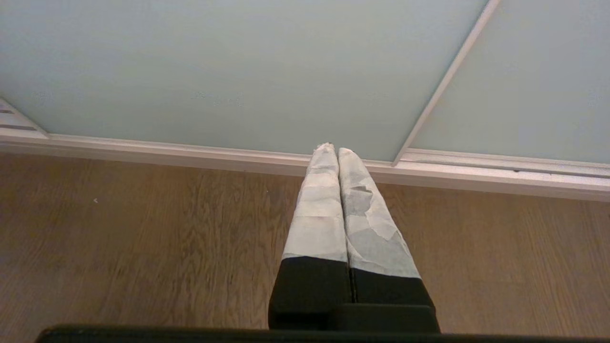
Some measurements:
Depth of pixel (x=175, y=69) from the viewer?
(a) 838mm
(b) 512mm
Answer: (b) 512mm
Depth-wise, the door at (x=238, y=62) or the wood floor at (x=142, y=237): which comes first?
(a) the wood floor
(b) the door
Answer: (b) the door
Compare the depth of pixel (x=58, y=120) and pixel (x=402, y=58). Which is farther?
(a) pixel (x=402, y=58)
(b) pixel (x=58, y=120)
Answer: (b) pixel (x=58, y=120)
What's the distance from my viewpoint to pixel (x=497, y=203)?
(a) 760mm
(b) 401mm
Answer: (a) 760mm
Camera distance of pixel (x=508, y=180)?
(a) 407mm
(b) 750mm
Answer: (b) 750mm
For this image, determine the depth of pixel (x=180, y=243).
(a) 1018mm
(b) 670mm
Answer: (b) 670mm
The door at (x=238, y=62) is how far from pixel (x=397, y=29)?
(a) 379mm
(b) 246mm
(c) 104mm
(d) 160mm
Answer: (b) 246mm
